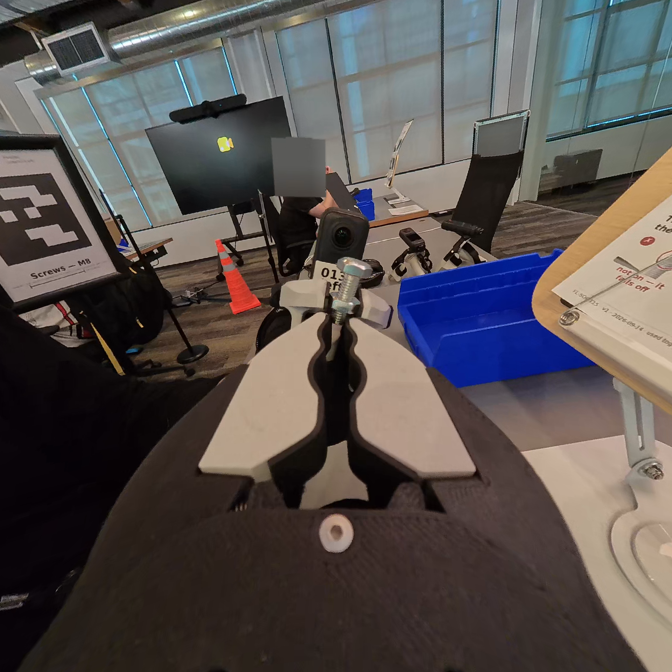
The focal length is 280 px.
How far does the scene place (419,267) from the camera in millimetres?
927

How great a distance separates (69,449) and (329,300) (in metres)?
0.342

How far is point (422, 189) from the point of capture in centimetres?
468.5

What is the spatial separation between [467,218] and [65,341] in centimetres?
214.6

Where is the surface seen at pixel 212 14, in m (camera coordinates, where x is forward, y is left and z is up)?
(3.193, 1.397, 3.641)

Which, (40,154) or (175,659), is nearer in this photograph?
(175,659)

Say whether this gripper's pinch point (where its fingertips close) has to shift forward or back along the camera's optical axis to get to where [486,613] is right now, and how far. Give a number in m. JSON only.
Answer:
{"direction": "back", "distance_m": 0.103}

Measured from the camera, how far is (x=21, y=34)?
11.195 feet

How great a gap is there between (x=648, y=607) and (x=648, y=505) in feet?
0.261

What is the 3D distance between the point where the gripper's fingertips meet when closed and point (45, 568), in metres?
0.329

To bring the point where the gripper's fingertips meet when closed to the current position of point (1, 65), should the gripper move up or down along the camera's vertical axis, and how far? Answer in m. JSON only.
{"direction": "up", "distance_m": 3.456}

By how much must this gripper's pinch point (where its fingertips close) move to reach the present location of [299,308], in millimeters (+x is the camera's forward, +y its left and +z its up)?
(8, 21, 7)

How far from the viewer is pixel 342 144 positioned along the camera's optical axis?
445.2cm

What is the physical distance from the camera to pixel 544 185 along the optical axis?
14.519 ft

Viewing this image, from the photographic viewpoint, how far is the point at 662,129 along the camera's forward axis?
3.935 metres

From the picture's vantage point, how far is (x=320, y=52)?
388.1 centimetres

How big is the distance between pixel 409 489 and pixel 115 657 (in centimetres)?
5.2

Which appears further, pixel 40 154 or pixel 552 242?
pixel 552 242

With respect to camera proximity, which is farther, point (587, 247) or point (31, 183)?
point (31, 183)

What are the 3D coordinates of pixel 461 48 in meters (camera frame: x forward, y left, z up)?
(3.864, -1.715, 3.940)

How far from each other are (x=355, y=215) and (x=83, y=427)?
0.359m

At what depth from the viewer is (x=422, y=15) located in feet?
12.099

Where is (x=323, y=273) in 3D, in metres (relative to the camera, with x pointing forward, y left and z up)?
(0.269, 0.012, 0.059)

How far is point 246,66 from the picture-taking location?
12.664ft

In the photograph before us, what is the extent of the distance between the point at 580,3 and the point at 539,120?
116.9 cm

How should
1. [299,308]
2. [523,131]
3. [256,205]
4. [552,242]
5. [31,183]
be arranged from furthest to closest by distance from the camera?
[552,242], [256,205], [523,131], [31,183], [299,308]

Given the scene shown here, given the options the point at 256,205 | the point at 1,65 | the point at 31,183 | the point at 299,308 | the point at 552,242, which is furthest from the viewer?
the point at 1,65
